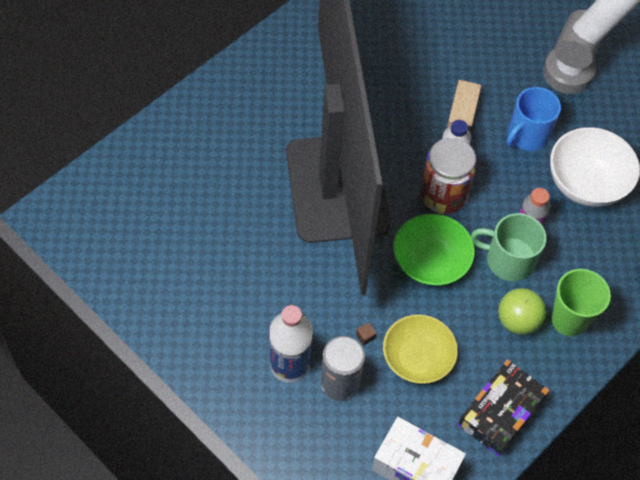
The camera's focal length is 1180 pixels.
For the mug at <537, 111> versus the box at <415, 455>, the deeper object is the mug.
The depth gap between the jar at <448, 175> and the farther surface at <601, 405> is 0.61 meters.
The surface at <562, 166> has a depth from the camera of 2.17 meters.
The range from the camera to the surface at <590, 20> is 2.12 meters.
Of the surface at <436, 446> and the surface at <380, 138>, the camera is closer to the surface at <436, 446>.
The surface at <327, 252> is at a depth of 2.08 meters.
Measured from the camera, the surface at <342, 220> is 2.11 meters away.
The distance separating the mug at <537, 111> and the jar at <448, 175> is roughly 0.31 meters.
